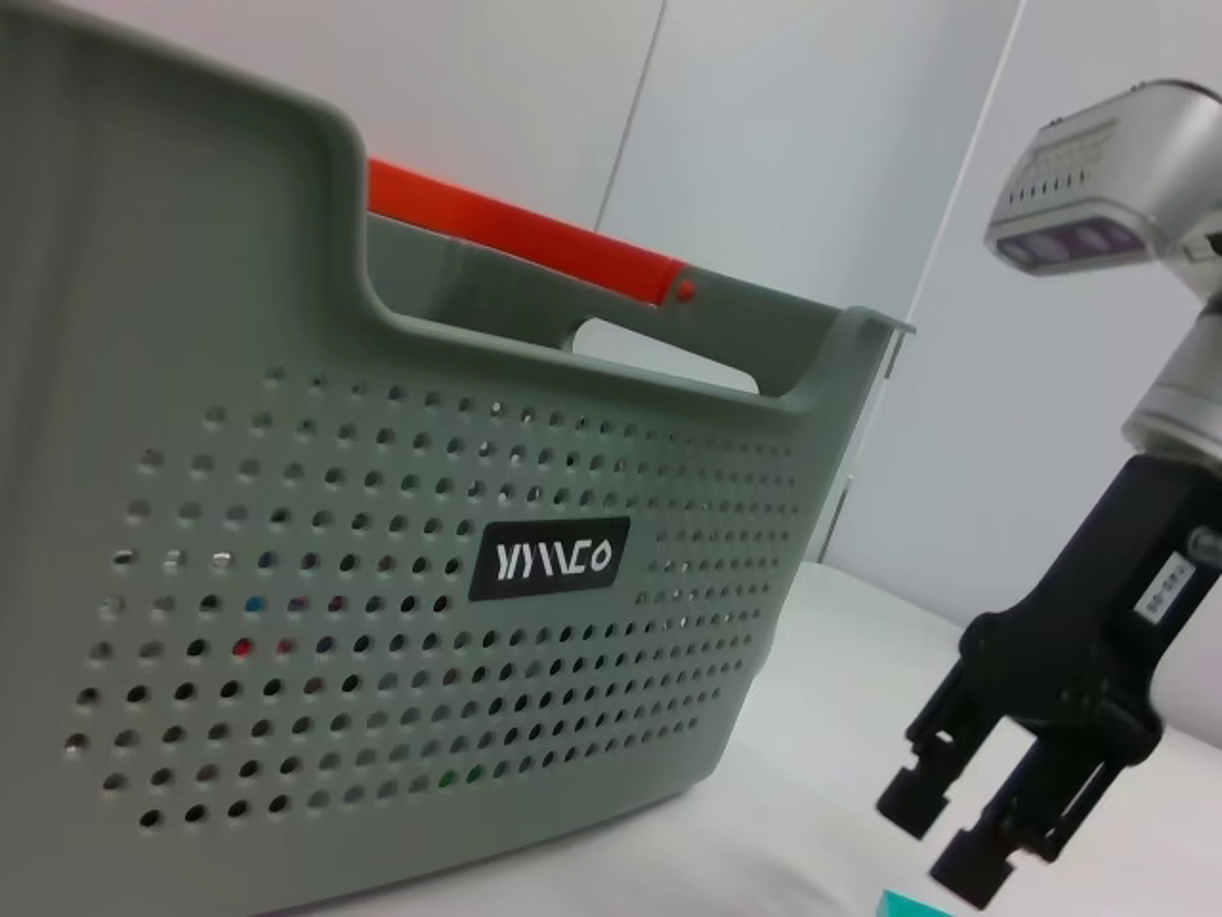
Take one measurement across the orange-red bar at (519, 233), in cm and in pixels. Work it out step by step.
Physical span: about 2.2 cm
Edge pixels: (512, 255), (527, 211)
Apparent span = sqrt((527 - 512)^2 + (255 - 211)^2) = 46 px
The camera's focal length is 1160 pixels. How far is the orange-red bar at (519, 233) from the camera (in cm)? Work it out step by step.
Depth = focal length * physical span / apparent span = 1160 * 2.2 / 46 = 55.5 cm
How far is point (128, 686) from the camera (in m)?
0.239
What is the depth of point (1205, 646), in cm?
80.3
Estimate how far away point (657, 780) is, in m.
0.407
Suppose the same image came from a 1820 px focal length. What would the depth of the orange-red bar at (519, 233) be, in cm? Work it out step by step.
Depth = focal length * physical span / apparent span = 1820 * 2.2 / 46 = 87.0 cm
